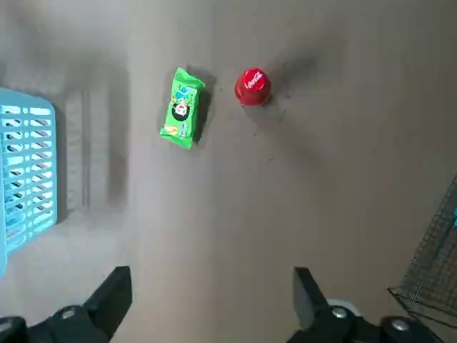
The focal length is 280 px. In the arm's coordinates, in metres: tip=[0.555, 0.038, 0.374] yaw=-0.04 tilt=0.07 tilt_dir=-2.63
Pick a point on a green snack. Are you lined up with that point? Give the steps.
Green snack: at (178, 130)
Where the gripper would land: (238, 171)
Offset right in the picture ≈ -0.102 m
Offset up in the picture ≈ 0.078 m
Picture right, in the arm's axes = (cos(yaw), sin(yaw)) = (cos(-0.04), sin(-0.04)) = (0.999, -0.040)
Picture up, in the arm's axes = (-sin(yaw), cos(yaw)) = (0.040, 0.999)
Move = offset right * picture right + offset up * picture up = -0.102 * (0.999, -0.040) + 0.078 * (0.040, 0.999) = (-0.099, 0.082) m
Target = tip + move = (0.555, 0.038) + (-0.099, 0.082) = (0.456, 0.120) m
Distance to move = sqrt((-0.099)^2 + 0.082^2) = 0.129 m
Lined up (within 0.02 m)? 0.129 >= 0.02, so no
